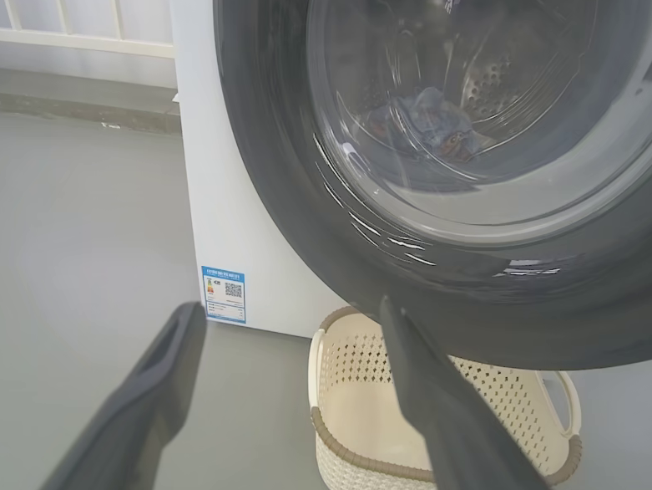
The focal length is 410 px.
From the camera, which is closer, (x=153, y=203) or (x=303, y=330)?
(x=303, y=330)

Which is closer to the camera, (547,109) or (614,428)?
(547,109)

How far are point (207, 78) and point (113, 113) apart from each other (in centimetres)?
95.7

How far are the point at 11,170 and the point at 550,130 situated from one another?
50.12 inches

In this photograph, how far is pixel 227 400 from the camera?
23.15 inches

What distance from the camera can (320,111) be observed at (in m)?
0.475

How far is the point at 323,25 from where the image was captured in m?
0.439

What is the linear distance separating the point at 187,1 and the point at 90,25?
102.6 cm

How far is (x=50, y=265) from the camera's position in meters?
0.787

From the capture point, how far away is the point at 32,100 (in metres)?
1.251

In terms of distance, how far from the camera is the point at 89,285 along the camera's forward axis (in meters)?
0.754

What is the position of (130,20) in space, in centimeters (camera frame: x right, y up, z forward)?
(-57.7, 66.5, 118.9)

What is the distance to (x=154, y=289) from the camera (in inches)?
30.28

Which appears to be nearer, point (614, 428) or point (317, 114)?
point (317, 114)

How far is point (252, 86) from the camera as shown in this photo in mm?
442

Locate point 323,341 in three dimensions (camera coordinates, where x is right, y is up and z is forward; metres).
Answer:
(-0.003, -0.125, 0.523)

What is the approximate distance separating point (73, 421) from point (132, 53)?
1123 millimetres
